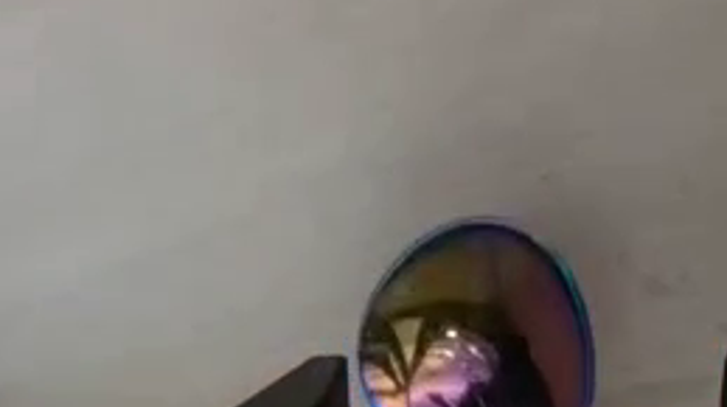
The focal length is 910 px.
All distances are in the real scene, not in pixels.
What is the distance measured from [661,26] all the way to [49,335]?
0.120 m

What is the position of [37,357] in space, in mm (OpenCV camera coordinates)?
(-60, 29, 173)

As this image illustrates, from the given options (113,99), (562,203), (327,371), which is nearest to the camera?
(327,371)

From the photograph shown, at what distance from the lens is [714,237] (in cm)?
12.3

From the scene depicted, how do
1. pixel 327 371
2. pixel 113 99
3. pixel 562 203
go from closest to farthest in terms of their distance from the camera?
pixel 327 371, pixel 562 203, pixel 113 99

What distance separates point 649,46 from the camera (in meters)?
0.122

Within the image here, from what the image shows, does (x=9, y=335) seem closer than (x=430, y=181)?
No

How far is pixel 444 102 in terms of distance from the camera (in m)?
0.134

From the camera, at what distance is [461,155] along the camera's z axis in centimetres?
13.5

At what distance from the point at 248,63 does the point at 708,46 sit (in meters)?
0.069

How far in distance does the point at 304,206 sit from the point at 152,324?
0.038 meters

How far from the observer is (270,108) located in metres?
0.145

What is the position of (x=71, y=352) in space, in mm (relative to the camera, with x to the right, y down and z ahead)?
(-53, 27, 170)

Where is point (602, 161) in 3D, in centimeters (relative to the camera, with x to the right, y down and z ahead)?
(3.4, -0.6, 12.7)

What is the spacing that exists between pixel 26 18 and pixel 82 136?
0.070ft

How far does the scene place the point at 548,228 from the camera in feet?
0.433

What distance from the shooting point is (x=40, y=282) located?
0.554 feet

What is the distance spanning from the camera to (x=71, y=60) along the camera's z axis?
0.513 feet

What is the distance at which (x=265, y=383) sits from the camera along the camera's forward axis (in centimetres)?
15.6

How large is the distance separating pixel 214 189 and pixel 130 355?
36 millimetres

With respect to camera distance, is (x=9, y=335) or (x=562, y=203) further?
(x=9, y=335)

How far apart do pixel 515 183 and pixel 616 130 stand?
17 mm
